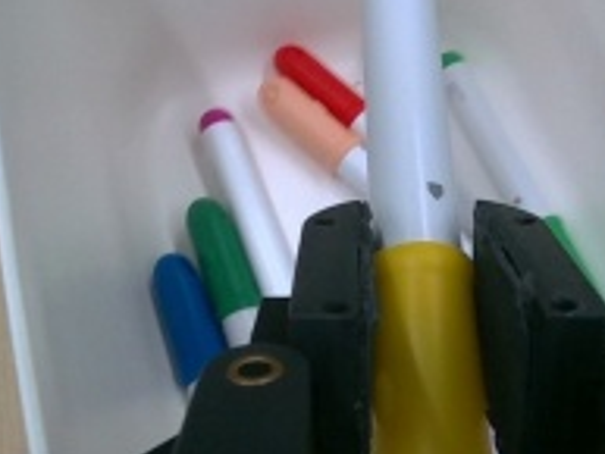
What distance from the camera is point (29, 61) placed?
149 millimetres

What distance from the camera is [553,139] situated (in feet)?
0.869

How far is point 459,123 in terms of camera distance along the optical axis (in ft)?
0.936

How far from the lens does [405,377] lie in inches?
3.54

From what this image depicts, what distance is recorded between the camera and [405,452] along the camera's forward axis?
0.286 ft

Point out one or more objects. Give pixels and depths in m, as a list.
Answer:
- yellow-capped marker (412, 258): 0.097 m

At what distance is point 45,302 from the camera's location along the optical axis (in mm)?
117

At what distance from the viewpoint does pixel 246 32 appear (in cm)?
27.5

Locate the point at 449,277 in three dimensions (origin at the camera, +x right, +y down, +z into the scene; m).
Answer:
(0.021, 0.007, 0.095)

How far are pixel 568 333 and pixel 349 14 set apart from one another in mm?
231

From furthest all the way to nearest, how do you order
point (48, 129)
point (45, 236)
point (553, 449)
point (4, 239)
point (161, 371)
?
point (161, 371)
point (48, 129)
point (45, 236)
point (4, 239)
point (553, 449)

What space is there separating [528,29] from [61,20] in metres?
0.168

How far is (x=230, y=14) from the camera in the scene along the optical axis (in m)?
0.264

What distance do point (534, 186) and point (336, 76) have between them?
0.091 meters

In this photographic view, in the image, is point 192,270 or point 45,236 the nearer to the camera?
point 45,236

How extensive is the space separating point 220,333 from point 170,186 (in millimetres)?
64

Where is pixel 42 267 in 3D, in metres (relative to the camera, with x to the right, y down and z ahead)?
(-0.044, 0.007, 0.121)

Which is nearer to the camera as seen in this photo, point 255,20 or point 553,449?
point 553,449
